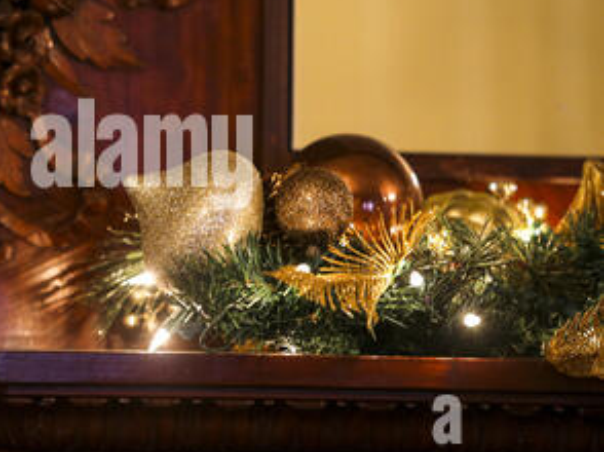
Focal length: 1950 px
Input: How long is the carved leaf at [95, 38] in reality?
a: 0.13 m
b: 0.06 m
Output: b: 0.06 m
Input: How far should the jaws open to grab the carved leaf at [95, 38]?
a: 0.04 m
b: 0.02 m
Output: a: 0.04 m
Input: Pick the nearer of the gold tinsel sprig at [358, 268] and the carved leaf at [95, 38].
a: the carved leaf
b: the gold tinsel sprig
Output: b: the gold tinsel sprig
